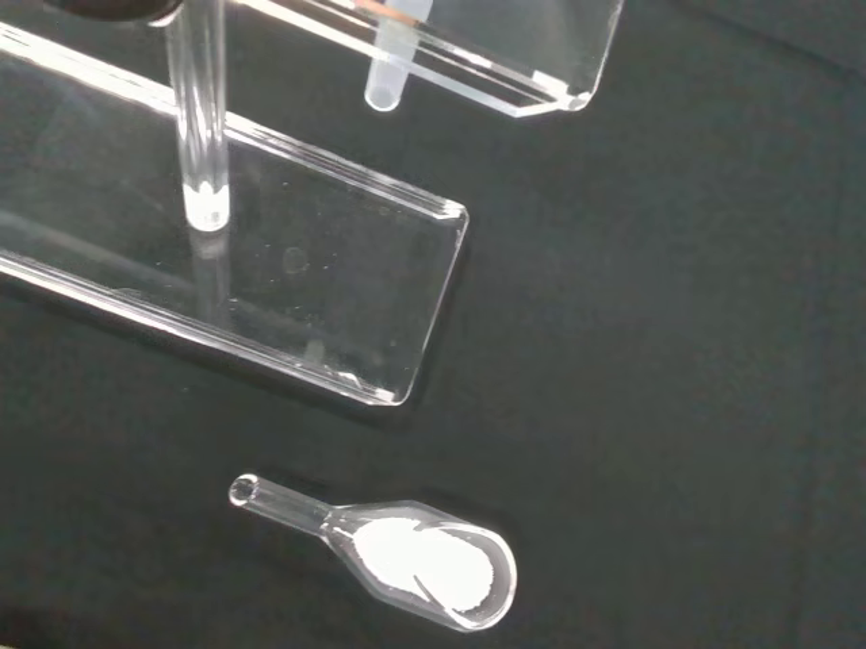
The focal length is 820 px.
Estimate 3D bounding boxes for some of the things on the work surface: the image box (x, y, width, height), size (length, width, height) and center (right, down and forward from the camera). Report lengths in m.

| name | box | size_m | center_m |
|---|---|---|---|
| glass flask | [229, 475, 288, 158] | [0.107, 0.034, 0.020] | [-0.021, 0.079, 0.297] |

